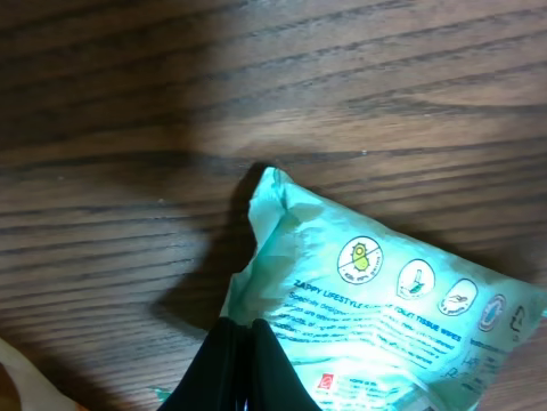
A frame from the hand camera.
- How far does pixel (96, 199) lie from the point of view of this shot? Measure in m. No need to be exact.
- ~0.09 meters
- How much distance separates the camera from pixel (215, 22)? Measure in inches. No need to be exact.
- ~3 inches
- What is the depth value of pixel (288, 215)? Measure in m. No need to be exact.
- ~0.10 meters
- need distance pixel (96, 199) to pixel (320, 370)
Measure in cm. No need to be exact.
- ~8 centimeters
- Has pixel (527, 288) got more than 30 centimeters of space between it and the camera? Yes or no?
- no
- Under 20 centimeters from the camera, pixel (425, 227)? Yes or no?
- yes
